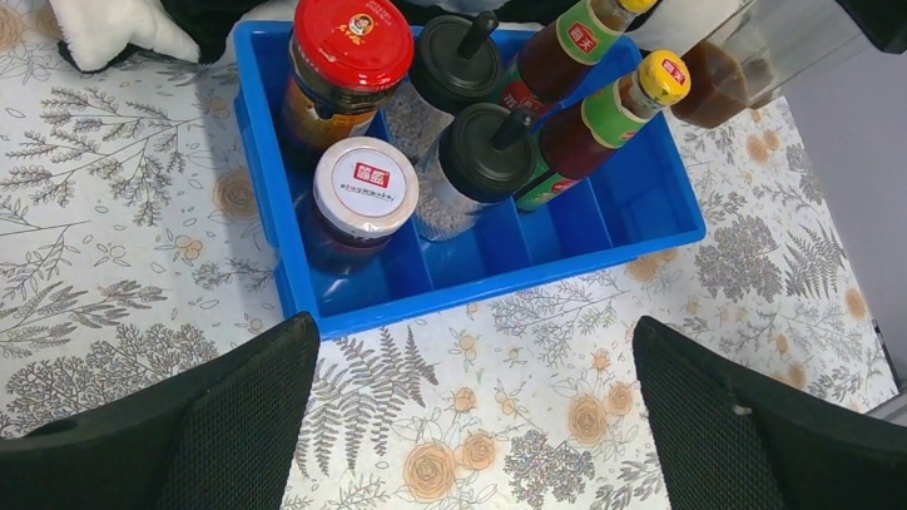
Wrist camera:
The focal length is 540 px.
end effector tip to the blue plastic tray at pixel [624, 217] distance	41.1 cm
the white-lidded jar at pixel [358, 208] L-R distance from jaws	Left: 7.0 cm
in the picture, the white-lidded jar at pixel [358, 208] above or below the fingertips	Above
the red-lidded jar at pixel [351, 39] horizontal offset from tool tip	Left: 7.0 cm
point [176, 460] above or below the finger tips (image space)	Below
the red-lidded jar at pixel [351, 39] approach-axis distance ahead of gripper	19.2 cm
